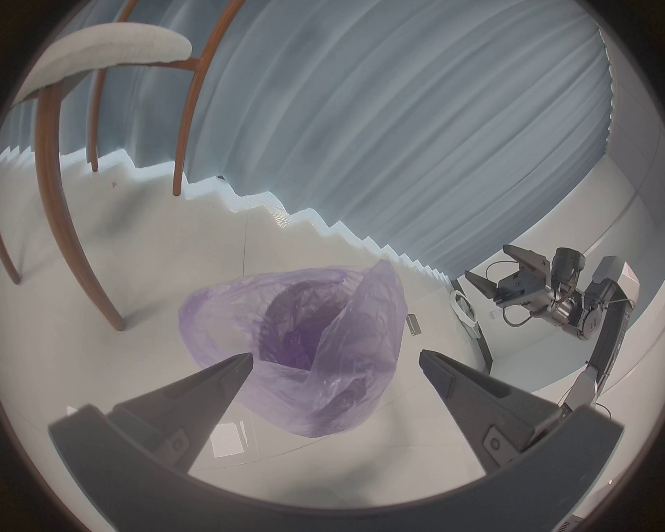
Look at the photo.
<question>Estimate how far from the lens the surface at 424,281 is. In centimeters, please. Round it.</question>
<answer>Close to 137 cm.</answer>
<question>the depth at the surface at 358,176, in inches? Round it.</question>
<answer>27 in from the camera.</answer>
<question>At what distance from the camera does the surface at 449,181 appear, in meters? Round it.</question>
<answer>0.75 m or so.</answer>
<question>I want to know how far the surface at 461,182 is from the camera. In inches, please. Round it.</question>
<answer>28 in or so.</answer>
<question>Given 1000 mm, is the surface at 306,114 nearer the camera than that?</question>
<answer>Yes.</answer>
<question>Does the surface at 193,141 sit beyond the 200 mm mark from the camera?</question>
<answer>Yes.</answer>
